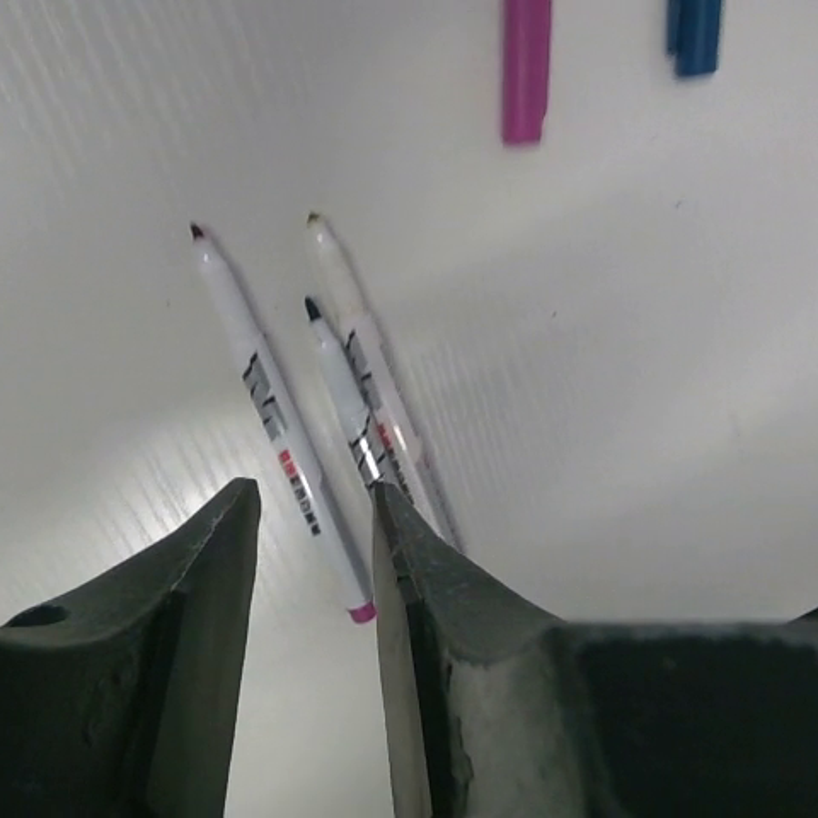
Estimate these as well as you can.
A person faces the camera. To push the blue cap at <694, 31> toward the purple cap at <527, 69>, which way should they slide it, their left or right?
right
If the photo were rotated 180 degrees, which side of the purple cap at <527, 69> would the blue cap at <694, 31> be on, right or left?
left
